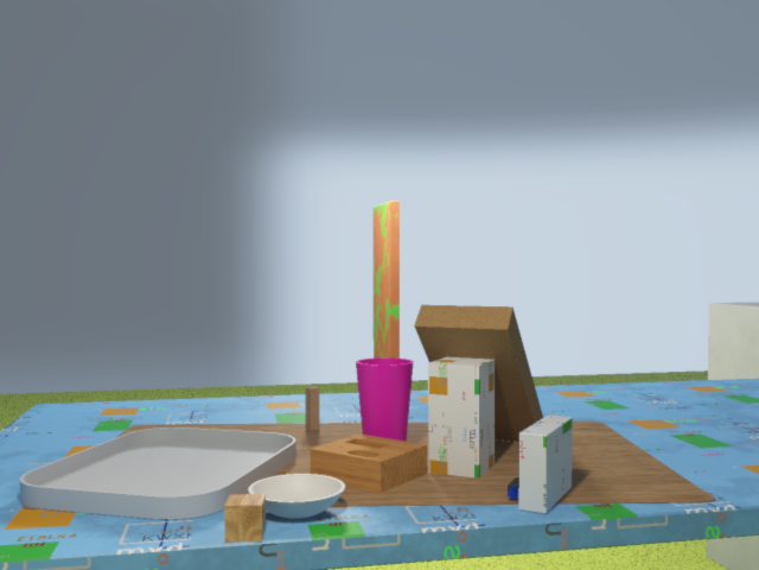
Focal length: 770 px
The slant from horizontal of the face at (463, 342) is 45 degrees.
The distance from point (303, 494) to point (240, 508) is 11.8 cm.
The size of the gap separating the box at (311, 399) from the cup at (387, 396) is 13.4 cm.
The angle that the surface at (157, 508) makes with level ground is 90 degrees.
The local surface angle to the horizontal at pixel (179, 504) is 90 degrees.
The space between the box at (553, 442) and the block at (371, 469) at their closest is 12.9 cm.
